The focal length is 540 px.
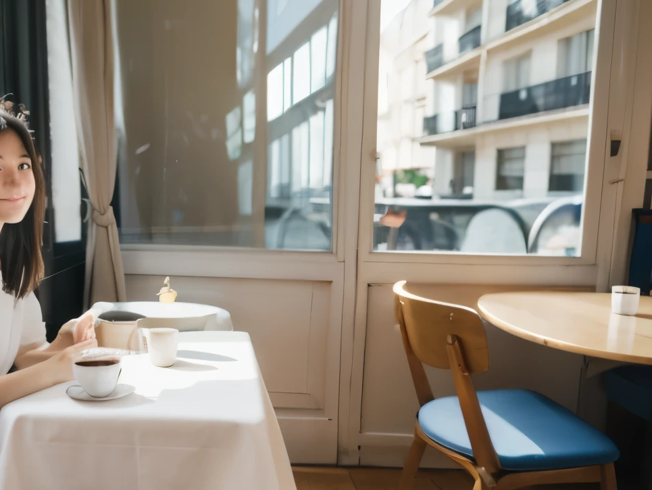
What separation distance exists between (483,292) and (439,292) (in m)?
0.18

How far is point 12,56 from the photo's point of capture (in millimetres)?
1761

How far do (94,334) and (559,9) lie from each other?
7.11 feet

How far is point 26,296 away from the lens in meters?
1.19

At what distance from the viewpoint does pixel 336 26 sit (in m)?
2.22

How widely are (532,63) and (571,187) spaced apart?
536 mm

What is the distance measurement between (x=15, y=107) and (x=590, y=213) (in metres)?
2.26

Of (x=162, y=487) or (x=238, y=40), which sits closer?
(x=162, y=487)

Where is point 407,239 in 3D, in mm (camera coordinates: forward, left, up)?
(2342, -335, 22)

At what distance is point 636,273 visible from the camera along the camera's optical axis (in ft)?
7.67

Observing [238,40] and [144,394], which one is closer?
[144,394]

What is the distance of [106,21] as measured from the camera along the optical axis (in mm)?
1986

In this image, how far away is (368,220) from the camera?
2281 millimetres

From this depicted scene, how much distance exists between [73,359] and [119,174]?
143 centimetres

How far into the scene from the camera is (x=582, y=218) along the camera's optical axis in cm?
238

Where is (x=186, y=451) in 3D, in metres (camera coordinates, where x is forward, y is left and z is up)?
(0.84, 0.22, -0.32)

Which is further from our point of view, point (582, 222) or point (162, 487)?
point (582, 222)

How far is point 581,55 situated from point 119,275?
2050 mm

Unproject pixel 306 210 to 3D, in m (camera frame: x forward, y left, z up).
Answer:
(2.31, 0.09, 0.15)

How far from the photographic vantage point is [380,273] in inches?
90.3

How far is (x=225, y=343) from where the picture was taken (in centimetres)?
126
